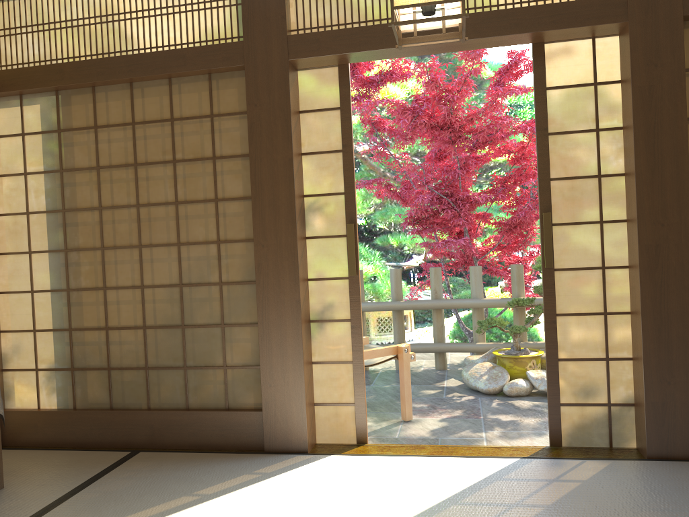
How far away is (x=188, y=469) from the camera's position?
3.21 meters

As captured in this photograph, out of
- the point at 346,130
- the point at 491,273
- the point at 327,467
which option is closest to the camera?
the point at 327,467

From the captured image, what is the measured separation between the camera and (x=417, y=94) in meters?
5.92

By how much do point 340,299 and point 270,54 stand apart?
1460 millimetres

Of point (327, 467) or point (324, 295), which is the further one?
point (324, 295)

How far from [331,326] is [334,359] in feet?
0.65

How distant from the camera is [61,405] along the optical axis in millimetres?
3786

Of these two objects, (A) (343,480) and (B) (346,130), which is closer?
(A) (343,480)

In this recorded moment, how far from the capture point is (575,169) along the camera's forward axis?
327cm

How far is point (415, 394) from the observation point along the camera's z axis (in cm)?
502

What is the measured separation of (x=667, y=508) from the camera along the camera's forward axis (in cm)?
248

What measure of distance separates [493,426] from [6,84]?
3.84 meters

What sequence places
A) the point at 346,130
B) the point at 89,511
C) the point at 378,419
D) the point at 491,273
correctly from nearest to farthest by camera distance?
1. the point at 89,511
2. the point at 346,130
3. the point at 378,419
4. the point at 491,273

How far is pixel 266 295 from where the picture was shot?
3.41m

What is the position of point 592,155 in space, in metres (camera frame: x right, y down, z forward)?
(1.35, -0.56, 3.25)

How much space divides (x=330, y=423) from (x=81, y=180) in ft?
7.05

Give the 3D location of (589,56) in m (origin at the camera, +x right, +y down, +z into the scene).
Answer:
(1.33, -1.10, 3.24)

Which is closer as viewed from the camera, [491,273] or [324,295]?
[324,295]

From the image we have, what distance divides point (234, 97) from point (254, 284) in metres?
1.10

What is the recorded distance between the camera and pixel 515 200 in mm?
6768

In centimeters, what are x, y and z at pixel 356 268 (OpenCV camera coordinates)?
(7, 6, 350)

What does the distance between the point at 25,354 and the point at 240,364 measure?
4.76 feet

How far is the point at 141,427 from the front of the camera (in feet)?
11.9
